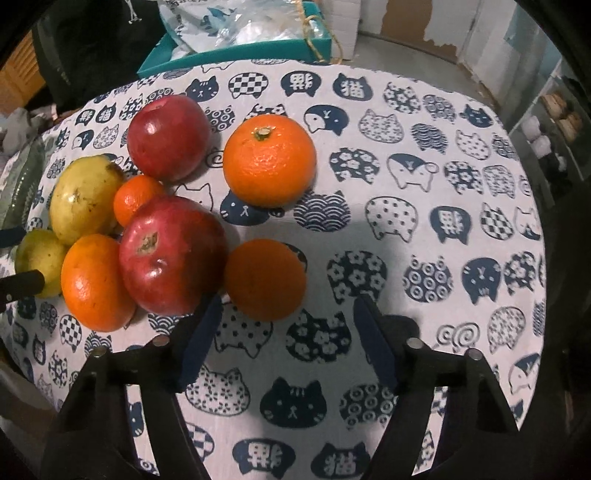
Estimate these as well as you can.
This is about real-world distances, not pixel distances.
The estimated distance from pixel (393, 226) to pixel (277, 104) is 14.8 cm.
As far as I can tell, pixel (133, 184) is 13.2 cm from the camera.
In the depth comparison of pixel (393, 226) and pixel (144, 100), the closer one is pixel (393, 226).
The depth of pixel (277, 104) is 18.6 cm.
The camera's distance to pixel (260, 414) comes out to 11.0 cm.
